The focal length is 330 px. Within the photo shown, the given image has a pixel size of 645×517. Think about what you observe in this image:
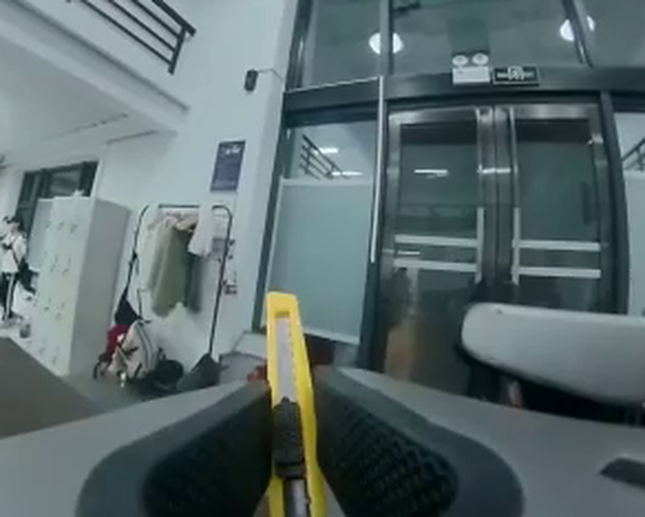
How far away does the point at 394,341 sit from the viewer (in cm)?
225.2

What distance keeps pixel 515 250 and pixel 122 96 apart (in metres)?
3.071

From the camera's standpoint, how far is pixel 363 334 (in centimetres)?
226.7

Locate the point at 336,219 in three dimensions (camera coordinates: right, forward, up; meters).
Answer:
(0.110, 2.481, 0.287)

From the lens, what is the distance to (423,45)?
234.6 centimetres

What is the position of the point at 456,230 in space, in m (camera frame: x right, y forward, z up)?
(0.886, 2.156, 0.170)

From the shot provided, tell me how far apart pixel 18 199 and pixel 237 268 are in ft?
16.744

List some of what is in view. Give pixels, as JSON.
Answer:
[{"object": "knife", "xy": [286, 414]}]

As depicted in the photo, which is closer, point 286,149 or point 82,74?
point 82,74

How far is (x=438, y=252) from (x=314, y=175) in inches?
43.96

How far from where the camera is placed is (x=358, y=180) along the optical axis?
96.42 inches

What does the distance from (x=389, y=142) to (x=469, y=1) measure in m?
1.484

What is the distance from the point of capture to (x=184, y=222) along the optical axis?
220.6cm

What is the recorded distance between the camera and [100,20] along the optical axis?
1920 mm

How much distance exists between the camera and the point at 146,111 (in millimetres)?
2413

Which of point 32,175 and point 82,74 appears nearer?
point 82,74

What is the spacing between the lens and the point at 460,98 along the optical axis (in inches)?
84.30
